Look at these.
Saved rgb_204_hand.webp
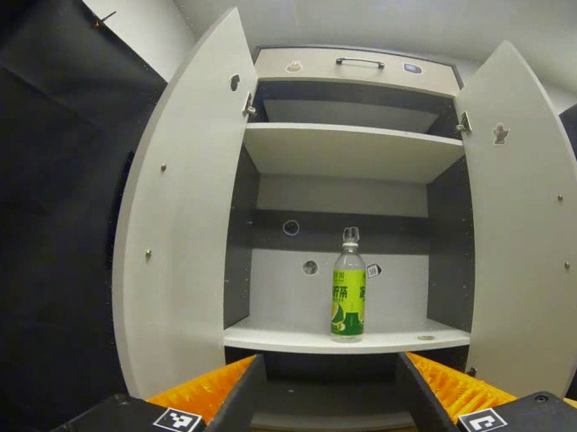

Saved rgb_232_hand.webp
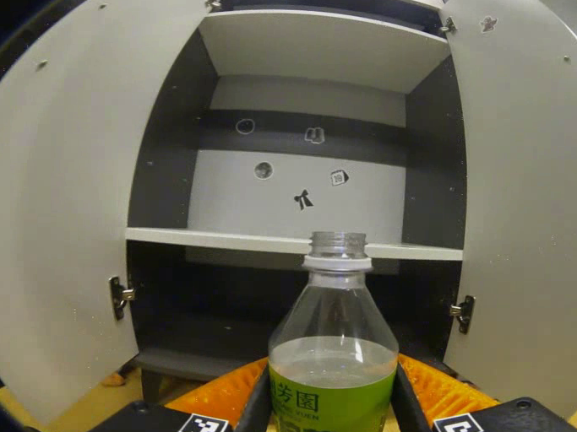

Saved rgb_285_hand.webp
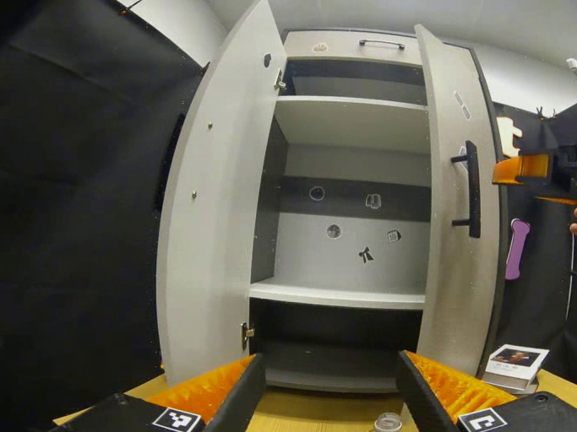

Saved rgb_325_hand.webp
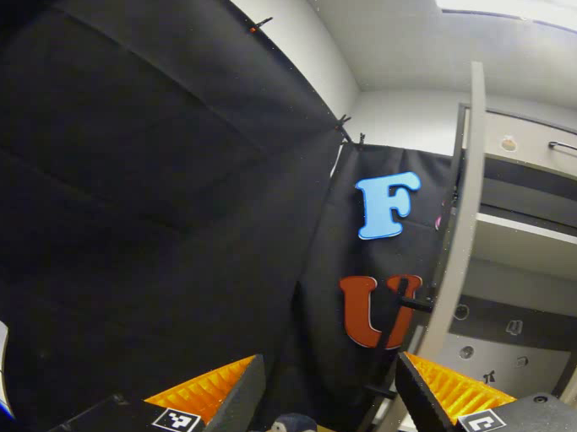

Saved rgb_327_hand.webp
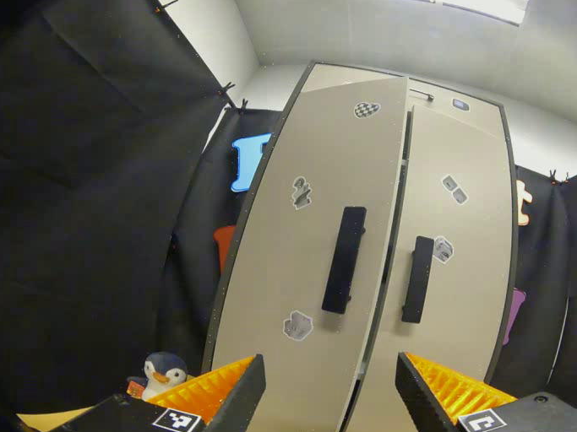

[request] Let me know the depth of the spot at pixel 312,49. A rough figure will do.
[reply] About 209 cm
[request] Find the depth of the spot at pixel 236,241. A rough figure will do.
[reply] About 45 cm
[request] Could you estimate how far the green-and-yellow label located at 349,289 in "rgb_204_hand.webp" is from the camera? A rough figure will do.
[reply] About 43 cm
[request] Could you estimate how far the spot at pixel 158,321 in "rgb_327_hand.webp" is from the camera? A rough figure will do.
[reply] About 97 cm
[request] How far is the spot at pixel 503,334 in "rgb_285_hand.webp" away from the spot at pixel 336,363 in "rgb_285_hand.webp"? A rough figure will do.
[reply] About 81 cm
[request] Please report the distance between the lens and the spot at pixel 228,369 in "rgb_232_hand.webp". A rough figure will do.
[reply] About 31 cm
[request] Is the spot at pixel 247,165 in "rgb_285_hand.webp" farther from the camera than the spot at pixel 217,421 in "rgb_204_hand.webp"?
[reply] Yes
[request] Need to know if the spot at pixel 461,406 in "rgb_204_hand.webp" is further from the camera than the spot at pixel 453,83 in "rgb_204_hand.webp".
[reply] No
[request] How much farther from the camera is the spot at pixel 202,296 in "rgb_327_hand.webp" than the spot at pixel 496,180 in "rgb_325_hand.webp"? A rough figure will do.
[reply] 55 cm
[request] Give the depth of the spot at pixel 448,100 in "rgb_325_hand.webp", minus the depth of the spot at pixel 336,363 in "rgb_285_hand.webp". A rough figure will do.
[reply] 142 cm
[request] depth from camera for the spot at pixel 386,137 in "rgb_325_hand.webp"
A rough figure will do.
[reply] About 214 cm
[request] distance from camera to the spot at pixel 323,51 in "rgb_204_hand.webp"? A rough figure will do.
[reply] About 56 cm
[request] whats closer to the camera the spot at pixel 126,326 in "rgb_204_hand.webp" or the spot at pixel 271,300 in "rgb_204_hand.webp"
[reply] The spot at pixel 126,326 in "rgb_204_hand.webp"
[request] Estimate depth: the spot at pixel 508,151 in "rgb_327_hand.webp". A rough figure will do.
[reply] About 42 cm
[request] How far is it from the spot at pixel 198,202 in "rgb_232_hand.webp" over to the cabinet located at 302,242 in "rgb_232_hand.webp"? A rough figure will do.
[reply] About 36 cm
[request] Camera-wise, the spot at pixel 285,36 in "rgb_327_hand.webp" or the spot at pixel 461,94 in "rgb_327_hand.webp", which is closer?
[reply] The spot at pixel 461,94 in "rgb_327_hand.webp"
